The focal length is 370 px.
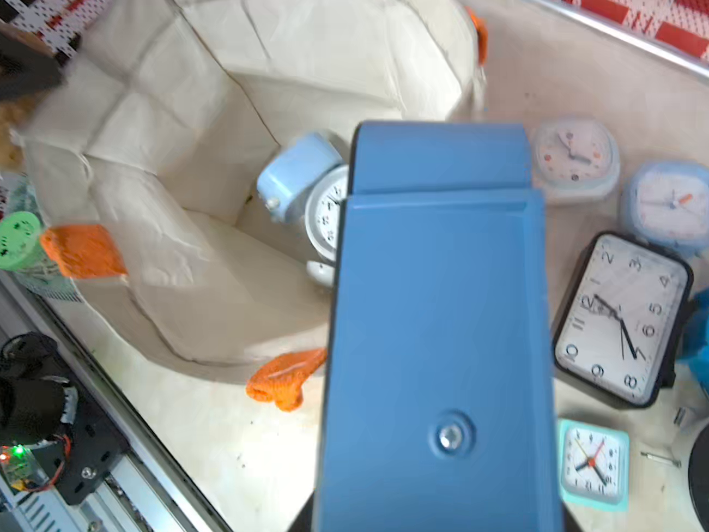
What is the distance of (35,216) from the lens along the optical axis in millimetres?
531

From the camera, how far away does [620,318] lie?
31.1 cm

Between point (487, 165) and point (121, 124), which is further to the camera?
point (121, 124)

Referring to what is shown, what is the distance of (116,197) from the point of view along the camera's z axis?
1.056 ft

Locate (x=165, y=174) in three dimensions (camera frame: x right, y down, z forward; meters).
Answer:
(-0.161, -0.075, 0.362)

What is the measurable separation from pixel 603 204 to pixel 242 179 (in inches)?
16.67

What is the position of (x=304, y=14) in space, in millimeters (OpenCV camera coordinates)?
(-36, -184, 306)

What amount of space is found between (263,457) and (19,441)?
23.5 centimetres

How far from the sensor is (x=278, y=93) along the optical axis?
374mm

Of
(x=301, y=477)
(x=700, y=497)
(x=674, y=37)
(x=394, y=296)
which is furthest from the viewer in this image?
(x=674, y=37)

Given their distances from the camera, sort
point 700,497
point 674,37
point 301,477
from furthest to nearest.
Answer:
point 674,37 → point 301,477 → point 700,497

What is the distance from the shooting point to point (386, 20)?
0.965 ft

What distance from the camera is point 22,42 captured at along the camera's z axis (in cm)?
25.5

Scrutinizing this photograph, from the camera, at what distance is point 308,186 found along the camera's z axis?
1.293 ft

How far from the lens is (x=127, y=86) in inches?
12.44

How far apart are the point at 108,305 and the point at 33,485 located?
294 millimetres

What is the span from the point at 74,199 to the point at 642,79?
60.4 cm

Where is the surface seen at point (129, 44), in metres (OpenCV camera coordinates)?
(-0.158, -0.149, 0.305)

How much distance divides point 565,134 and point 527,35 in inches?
7.29

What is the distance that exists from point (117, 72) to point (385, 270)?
1.077ft

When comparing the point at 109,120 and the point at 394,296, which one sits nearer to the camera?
the point at 394,296

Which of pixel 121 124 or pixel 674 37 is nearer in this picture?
pixel 121 124

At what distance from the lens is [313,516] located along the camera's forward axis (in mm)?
57
